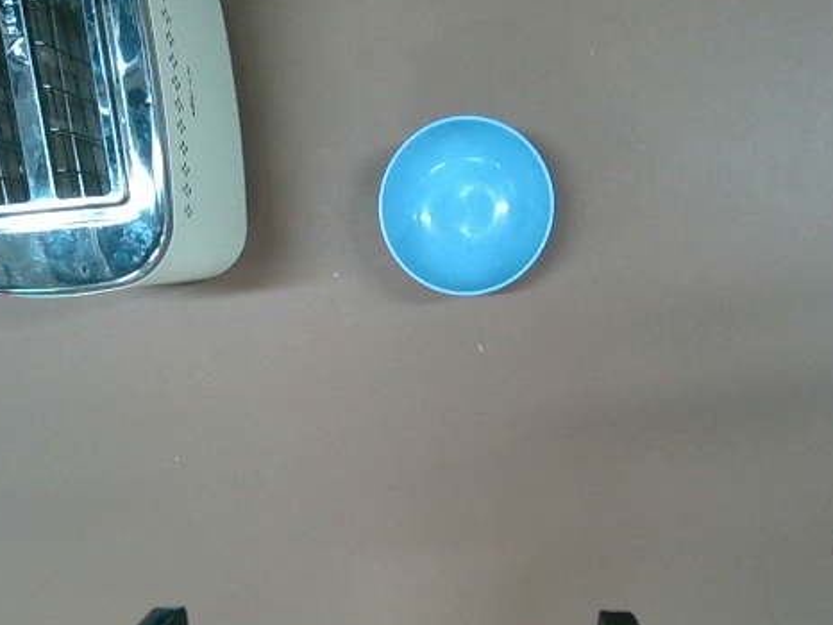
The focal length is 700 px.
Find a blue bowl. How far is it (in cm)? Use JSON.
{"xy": [469, 188], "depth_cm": 56.3}
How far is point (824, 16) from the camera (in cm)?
53.8
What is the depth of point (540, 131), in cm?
56.7
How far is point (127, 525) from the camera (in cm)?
65.5
